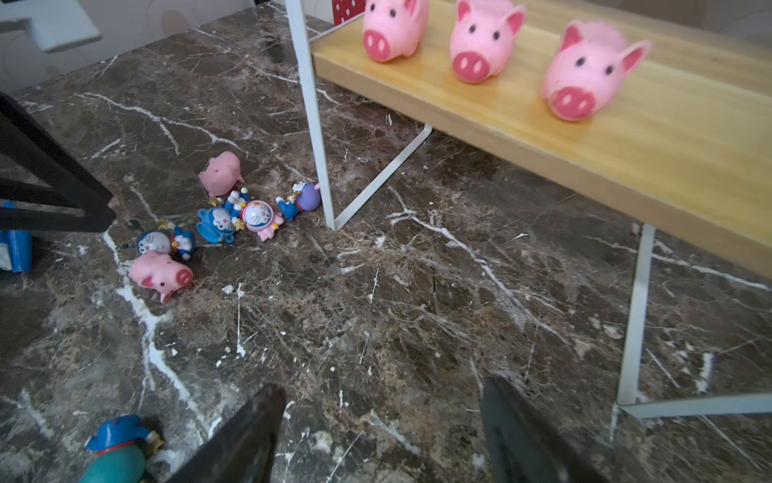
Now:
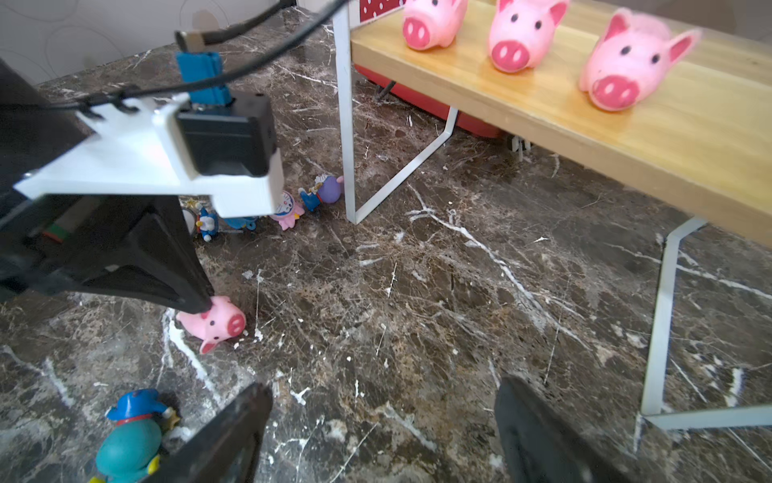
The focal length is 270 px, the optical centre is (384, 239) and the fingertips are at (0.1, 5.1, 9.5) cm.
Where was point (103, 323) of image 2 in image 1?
[80, 349]
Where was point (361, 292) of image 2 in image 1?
[343, 300]
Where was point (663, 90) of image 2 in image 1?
[623, 95]
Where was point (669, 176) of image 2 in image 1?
[624, 188]
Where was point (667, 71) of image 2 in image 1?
[620, 81]
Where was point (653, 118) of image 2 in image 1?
[612, 125]
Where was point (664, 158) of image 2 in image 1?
[620, 169]
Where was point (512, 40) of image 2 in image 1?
[471, 51]
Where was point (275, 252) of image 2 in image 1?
[255, 264]
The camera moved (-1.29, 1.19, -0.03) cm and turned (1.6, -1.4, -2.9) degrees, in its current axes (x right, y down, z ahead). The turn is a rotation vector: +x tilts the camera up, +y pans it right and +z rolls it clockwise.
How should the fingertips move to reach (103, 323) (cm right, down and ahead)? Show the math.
Same point in image 1: (80, 349)
Lens distortion: small
Corrected for the turn = (80, 349) rotated by (-1.6, 1.4, 2.9) degrees = (86, 340)
Parallax in x = 86 - 103 = -17 px
Pixels from centre = 86 - 384 = -298 px
Depth = (focal length * move right - pixels from centre * move ahead) / parallax = (270 * (-1.29) - (-298) * (-0.03)) / (-17) = (-348.3 - 8.94) / (-17) = -357.24 / (-17) = 21.0 cm
Right of the camera ~ -22.0 cm
Down from the camera ~ 6.1 cm
From the fingertips = (right, down, depth) - fingertips = (-22.0, 6.1, 21.0) - (0.1, 5.1, 9.5) = (-22.1, 1.0, 11.5) cm
Would closing now pinch that exact spot? no
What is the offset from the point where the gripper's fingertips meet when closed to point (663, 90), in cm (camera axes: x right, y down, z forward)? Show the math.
Same point in image 1: (623, 95)
Lens distortion: small
Corrected for the turn = (623, 95) rotated by (-1.6, 1.4, 2.9) degrees = (638, 114)
Parallax in x = 638 - 663 = -25 px
Pixels from centre = 638 - 384 = 254 px
Depth = (focal length * move right - pixels from centre * move ahead) / parallax = (270 * (-1.29) - 254 * (-0.03)) / (-25) = (-348.3 - (-7.62)) / (-25) = -340.68 / (-25) = 13.6 cm
Right of the camera ~ 14.1 cm
Down from the camera ~ -7.0 cm
From the fingertips = (right, down, depth) - fingertips = (14.1, -7.0, 13.6) - (0.1, 5.1, 9.5) = (14.0, -12.1, 4.1) cm
Would closing now pinch that exact spot? no
